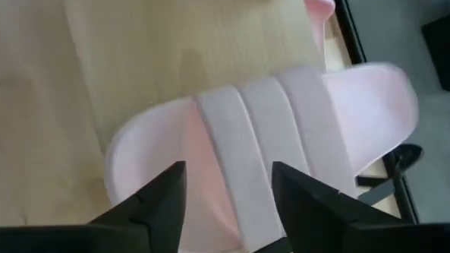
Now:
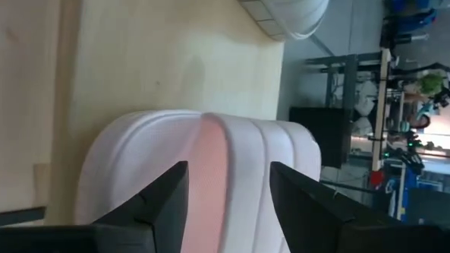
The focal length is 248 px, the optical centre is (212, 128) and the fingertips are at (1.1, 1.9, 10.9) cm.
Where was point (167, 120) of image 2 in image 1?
[155, 115]
